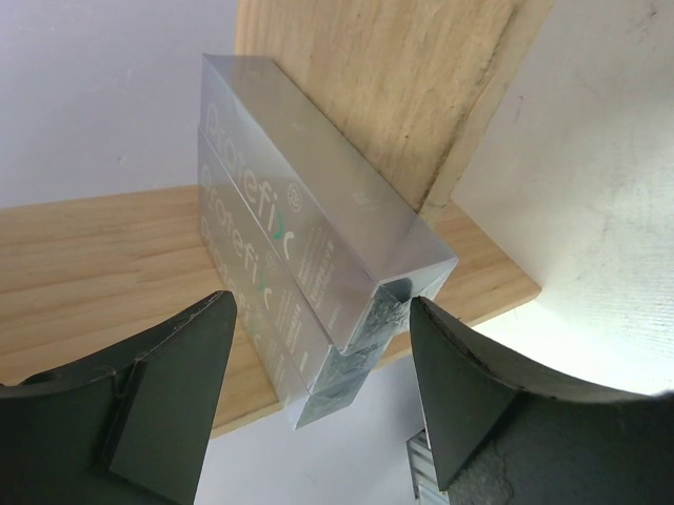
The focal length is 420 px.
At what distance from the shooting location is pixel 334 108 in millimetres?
194

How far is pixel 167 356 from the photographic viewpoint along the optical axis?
0.307 ft

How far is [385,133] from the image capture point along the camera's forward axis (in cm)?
16.7

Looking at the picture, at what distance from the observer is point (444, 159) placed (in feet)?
0.47

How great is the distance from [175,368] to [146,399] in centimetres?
1.5

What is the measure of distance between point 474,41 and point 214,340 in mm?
121

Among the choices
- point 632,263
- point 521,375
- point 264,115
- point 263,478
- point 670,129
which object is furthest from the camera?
point 263,478

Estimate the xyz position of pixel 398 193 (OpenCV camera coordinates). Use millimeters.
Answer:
(26, -26, 168)

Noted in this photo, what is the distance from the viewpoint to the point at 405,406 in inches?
22.99

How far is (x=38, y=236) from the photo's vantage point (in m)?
0.27

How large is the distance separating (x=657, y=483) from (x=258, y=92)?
0.667ft

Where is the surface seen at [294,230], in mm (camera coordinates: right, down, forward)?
(-17, -11, 171)

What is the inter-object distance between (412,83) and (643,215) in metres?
0.23

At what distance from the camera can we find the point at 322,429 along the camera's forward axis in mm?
521

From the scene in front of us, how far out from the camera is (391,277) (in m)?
0.14

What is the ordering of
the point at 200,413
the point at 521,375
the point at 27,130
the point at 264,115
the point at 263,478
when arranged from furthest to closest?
the point at 263,478 → the point at 27,130 → the point at 264,115 → the point at 200,413 → the point at 521,375

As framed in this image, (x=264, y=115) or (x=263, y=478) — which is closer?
(x=264, y=115)

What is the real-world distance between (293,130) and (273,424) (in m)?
0.40

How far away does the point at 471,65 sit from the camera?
5.00 inches

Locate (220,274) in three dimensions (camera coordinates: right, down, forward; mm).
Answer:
(-77, 11, 280)

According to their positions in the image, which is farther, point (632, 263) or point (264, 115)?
point (632, 263)

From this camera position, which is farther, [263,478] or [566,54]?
[263,478]

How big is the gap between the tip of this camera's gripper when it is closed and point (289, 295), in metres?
0.04

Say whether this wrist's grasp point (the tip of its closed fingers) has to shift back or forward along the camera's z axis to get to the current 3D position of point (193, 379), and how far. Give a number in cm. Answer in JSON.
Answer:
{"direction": "back", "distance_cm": 4.0}

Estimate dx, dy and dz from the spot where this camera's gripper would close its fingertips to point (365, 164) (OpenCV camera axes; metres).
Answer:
(0.018, -0.057, 0.028)

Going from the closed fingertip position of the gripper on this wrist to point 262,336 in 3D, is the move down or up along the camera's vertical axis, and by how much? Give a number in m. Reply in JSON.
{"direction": "down", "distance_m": 0.027}

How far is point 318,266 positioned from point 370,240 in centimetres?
2.7
